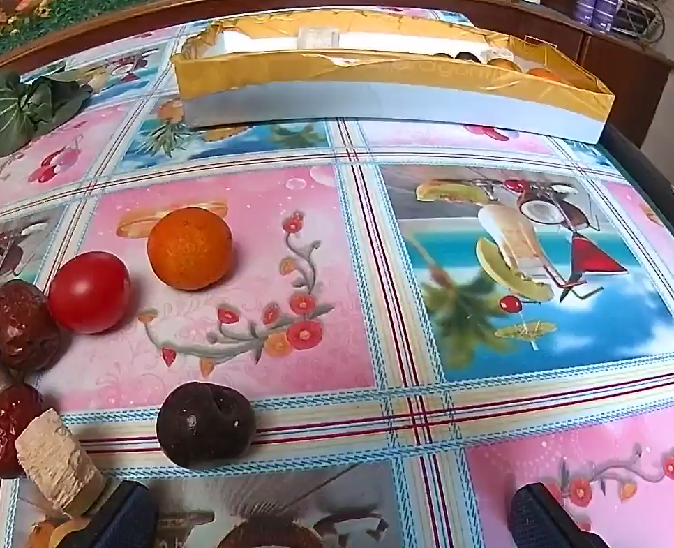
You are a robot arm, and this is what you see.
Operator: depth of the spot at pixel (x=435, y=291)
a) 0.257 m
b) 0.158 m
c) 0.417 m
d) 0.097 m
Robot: b) 0.158 m
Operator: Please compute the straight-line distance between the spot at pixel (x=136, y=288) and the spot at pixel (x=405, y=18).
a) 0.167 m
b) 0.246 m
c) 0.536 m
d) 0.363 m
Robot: d) 0.363 m
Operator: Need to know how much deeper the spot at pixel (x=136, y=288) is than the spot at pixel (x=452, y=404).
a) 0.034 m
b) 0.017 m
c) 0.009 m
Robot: a) 0.034 m
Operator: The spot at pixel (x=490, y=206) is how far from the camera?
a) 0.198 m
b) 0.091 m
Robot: a) 0.198 m
